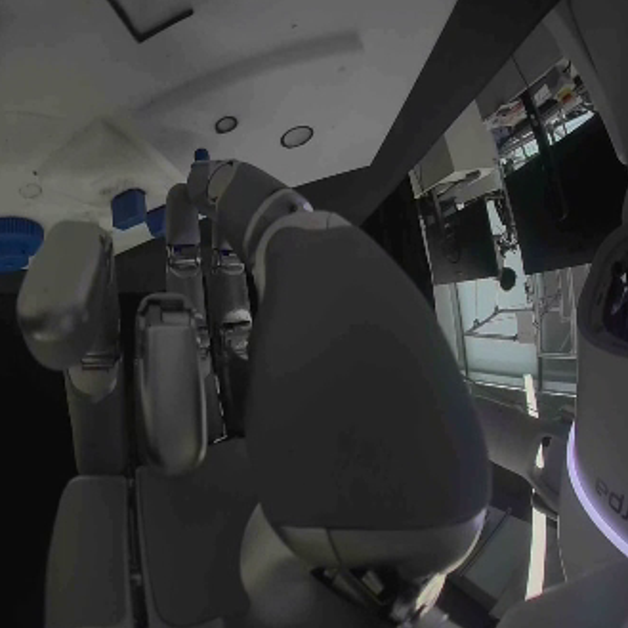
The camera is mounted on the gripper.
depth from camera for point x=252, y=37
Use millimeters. 75 mm
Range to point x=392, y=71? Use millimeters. 119 mm
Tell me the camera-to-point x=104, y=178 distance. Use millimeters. 107 mm
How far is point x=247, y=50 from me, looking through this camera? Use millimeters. 80 mm
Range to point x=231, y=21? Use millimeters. 65 mm
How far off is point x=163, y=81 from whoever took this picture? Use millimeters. 75 mm
